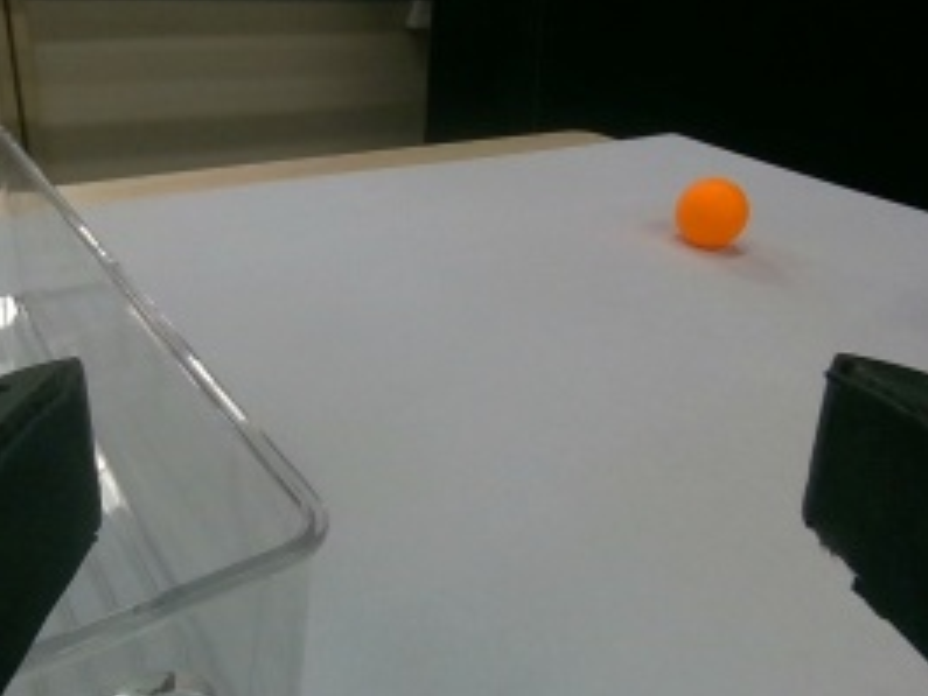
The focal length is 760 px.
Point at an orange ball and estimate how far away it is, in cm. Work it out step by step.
Pixel: (712, 208)
Opposite edges: (712, 180), (712, 250)
Span in the image = 250 - 180 = 70 px
True span: about 4.0 cm
Distance = focal length * true span / span in the image = 760 * 4.0 / 70 = 43.4 cm
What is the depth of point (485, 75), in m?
1.469
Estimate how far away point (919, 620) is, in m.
0.074
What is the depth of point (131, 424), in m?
0.197
